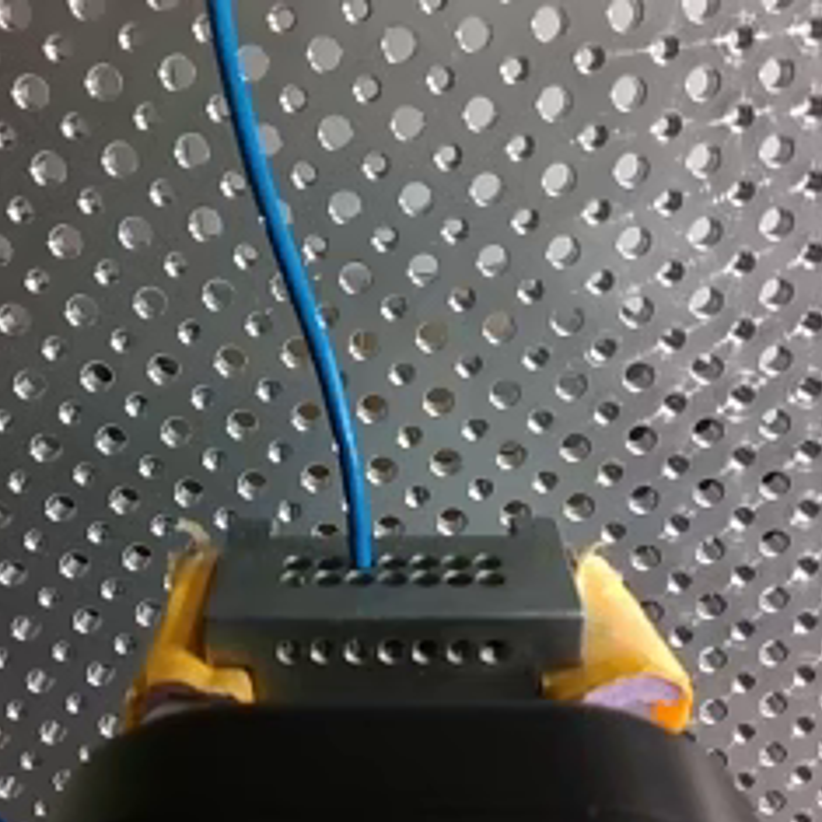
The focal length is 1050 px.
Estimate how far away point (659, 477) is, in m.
0.327
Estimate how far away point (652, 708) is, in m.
0.115
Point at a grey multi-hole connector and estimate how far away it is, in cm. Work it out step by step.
Position in the image: (435, 627)
Endpoints: (208, 612), (578, 612)
Size in pixels = 578 − 208 = 370 px
Real size ≈ 4.0 cm
Depth = focal length × real size ÷ size in pixels = 1050 × 4.0 ÷ 370 = 11.4 cm
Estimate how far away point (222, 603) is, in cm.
11.7
